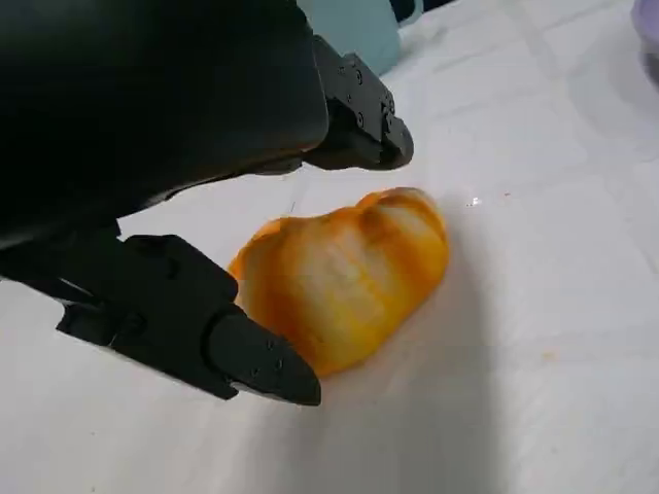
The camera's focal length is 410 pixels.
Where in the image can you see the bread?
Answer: (345,272)
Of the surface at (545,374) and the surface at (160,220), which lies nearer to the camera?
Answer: the surface at (545,374)
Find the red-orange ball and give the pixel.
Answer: no red-orange ball visible
